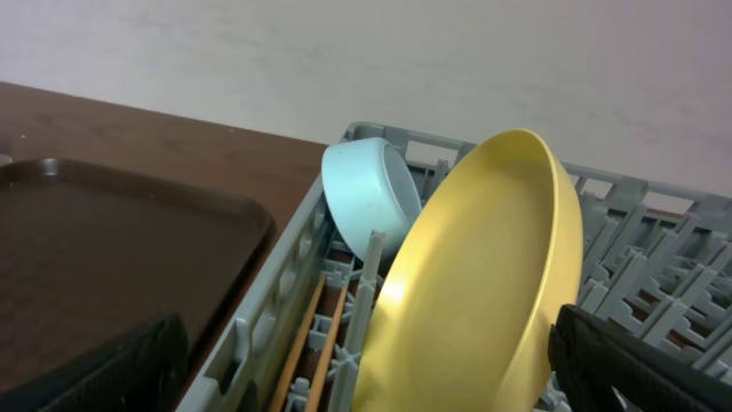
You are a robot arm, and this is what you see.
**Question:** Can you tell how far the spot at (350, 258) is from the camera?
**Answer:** 0.364 m.

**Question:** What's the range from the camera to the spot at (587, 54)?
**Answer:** 0.511 m.

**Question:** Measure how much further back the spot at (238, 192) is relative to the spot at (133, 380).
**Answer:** 0.377 m.

